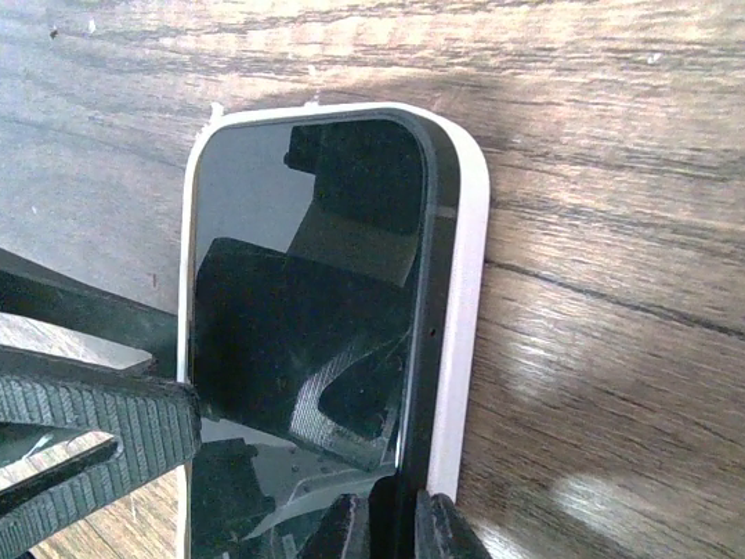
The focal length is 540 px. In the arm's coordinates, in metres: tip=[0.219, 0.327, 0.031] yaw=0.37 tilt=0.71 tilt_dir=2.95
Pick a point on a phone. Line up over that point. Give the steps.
Phone: pixel (335, 220)
Where the gripper would land: (391, 526)
Offset right in the picture ≈ -0.010 m
Offset up in the picture ≈ 0.053 m
Picture right, in the arm's axes = (cos(yaw), sin(yaw)) = (cos(0.37), sin(0.37)) = (0.932, 0.362)
Picture up, in the arm's axes = (-sin(yaw), cos(yaw)) = (-0.362, 0.932)
Move = offset right × picture right + offset up × picture up = -0.010 × (0.932, 0.362) + 0.053 × (-0.362, 0.932) = (-0.029, 0.046) m
Goal = tip + move = (0.219, 0.327) + (-0.029, 0.046) = (0.190, 0.373) m
Length of the move = √((-0.029)² + 0.046²) = 0.054 m
Lined up to begin with (within 0.02 m)? 0.054 ≥ 0.02, so no
